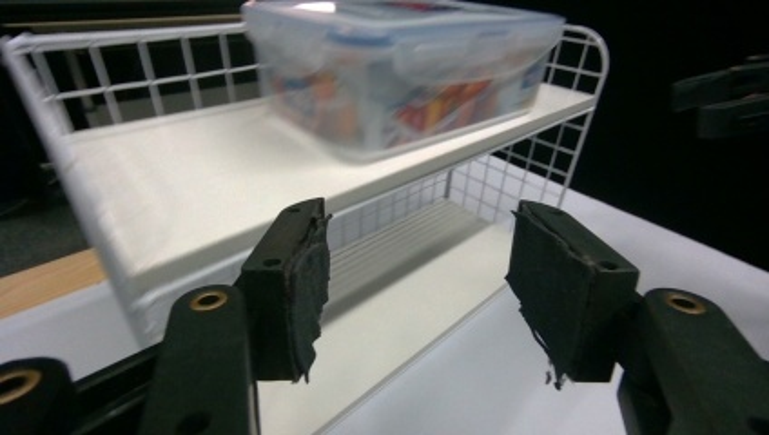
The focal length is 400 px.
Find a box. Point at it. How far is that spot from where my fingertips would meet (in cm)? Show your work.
Where the fingertips would meet: at (418, 243), depth ≈ 11.4 cm
Box: at (399, 73), depth ≈ 19.1 cm
Ahead = object depth - fingertip depth = 19.1 - 11.4 = 7.7 cm
Right of the fingertips ≈ -0.2 cm
Down from the fingertips ≈ -7.8 cm
Total distance = sqrt(ahead^2 + right^2 + down^2) = sqrt(7.7^2 + (-0.2)^2 + (-7.8)^2) = 11.0 cm
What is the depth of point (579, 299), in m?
0.075
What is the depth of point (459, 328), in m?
0.381
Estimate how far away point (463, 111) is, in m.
0.242
